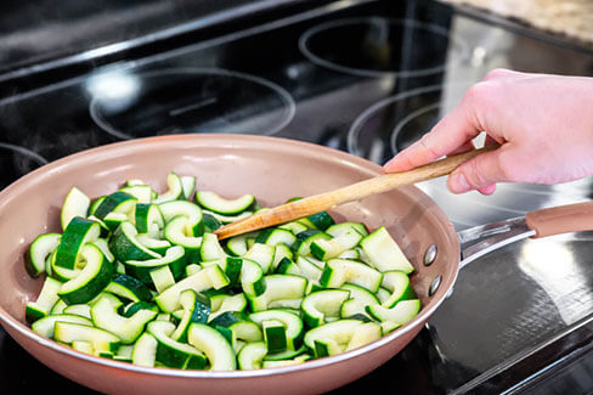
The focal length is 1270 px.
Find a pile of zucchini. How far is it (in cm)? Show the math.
Location: (210, 282)
Opposite edges: (28, 271), (418, 300)
Apparent size = sqrt((418 - 28)^2 + (300 - 271)^2) = 391 px
Real size ≈ 22.7 cm
Depth = focal length * real size / apparent size = 1270 * 22.7 / 391 = 73.7 cm
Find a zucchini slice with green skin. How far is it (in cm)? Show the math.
Location: (192, 283)
Opposite edges: (157, 303), (222, 271)
Apparent size = sqrt((222 - 157)^2 + (303 - 271)^2) = 72 px
Real size ≈ 4.2 cm
Depth = focal length * real size / apparent size = 1270 * 4.2 / 72 = 74.1 cm
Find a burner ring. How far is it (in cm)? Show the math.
Location: (203, 105)
Opposite edges: (89, 109), (293, 102)
Apparent size = sqrt((293 - 89)^2 + (109 - 102)^2) = 204 px
Real size ≈ 15.7 cm
Depth = focal length * real size / apparent size = 1270 * 15.7 / 204 = 97.7 cm
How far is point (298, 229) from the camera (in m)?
0.807
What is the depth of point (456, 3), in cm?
118.6
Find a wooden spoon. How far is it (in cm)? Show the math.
Location: (345, 195)
Opposite edges: (216, 233), (496, 146)
Apparent size = sqrt((496 - 216)^2 + (233 - 146)^2) = 293 px
Real size ≈ 17.5 cm
Depth = focal length * real size / apparent size = 1270 * 17.5 / 293 = 75.9 cm
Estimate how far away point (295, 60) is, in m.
1.068
